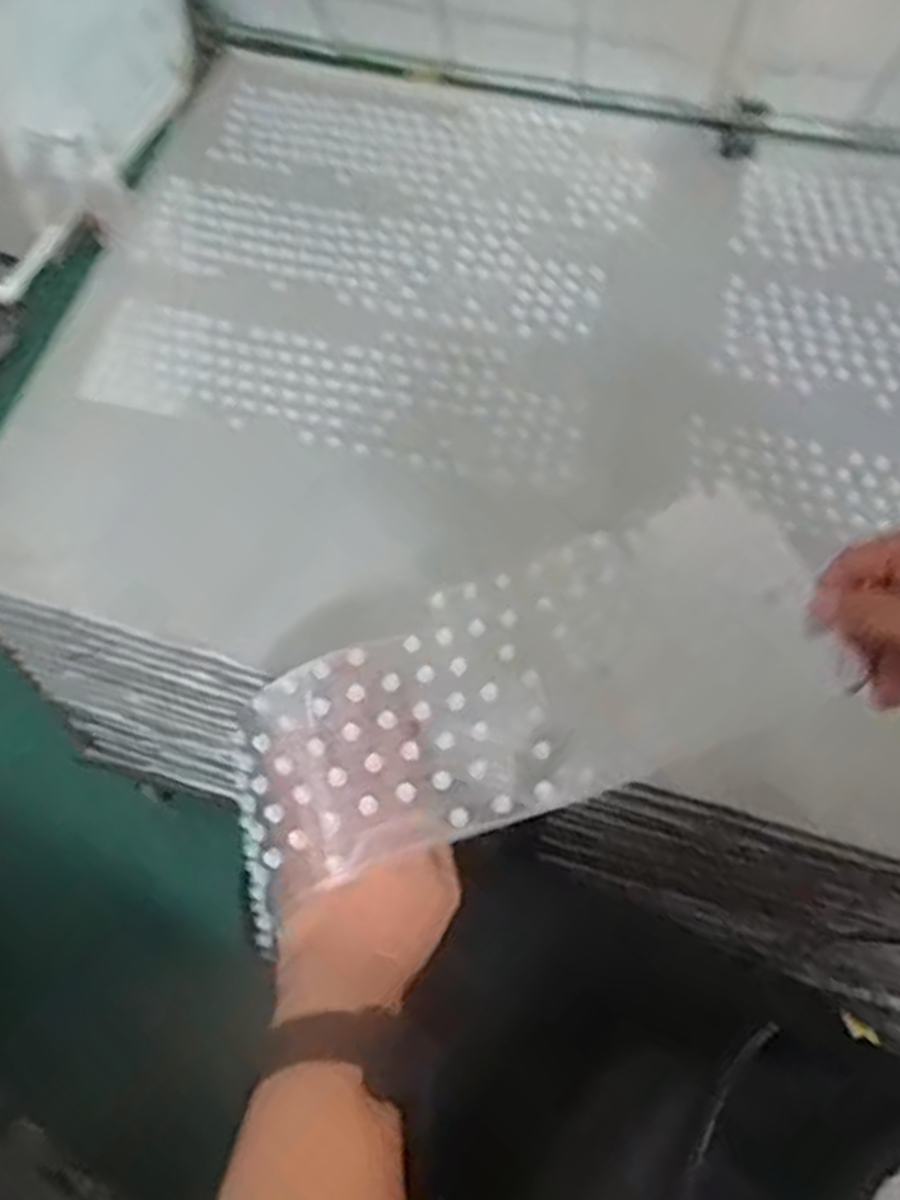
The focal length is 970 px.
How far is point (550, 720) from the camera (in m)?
0.47
